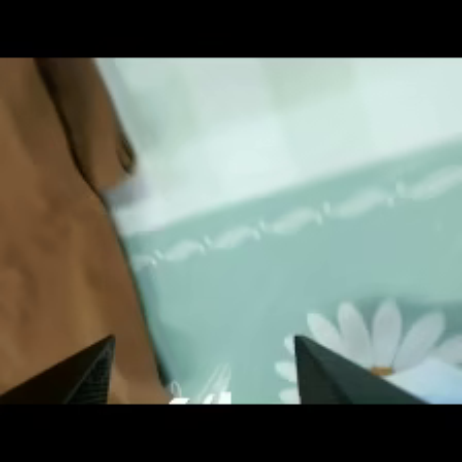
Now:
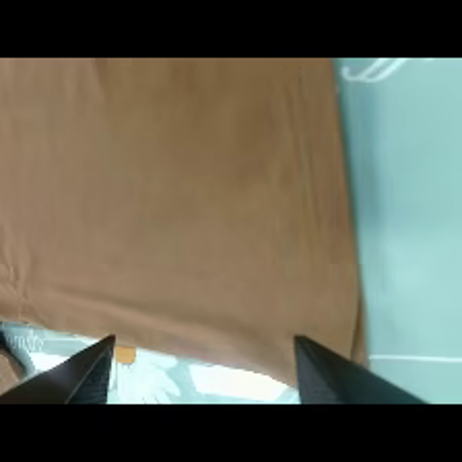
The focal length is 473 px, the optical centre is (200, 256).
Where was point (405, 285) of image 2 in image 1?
[229, 359]
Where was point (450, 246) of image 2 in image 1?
[248, 334]
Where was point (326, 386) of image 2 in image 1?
on the gripper
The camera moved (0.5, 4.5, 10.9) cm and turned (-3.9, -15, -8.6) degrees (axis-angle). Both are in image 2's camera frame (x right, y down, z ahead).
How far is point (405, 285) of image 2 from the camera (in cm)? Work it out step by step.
Same point in image 1: (229, 359)
Lens distortion: small
With the camera's turn undone = (229, 359) rotated by (3.9, 15, 8.6) degrees = (342, 343)
Parallax in x = 342 − 405 = -63 px
Pixels from centre = 342 − 200 = 142 px
Depth = (focal length × move right − pixels from centre × move ahead) ÷ parallax = (473 × 0.5 − 142 × 10.9) ÷ (-63) = (236.5 − 1547.8) ÷ (-63) = -1311.3 ÷ (-63) = 20.8 cm
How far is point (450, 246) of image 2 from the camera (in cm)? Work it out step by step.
Same point in image 1: (248, 334)
Lens distortion: small
With the camera's turn undone = (248, 334) rotated by (3.9, 15, 8.6) degrees = (367, 321)
Parallax in x = 367 − 450 = -83 px
Pixels from centre = 367 − 200 = 167 px
Depth = (focal length × move right − pixels from centre × move ahead) ÷ parallax = (473 × 0.5 − 167 × 10.9) ÷ (-83) = (236.5 − 1820.3) ÷ (-83) = -1583.8 ÷ (-83) = 19.1 cm
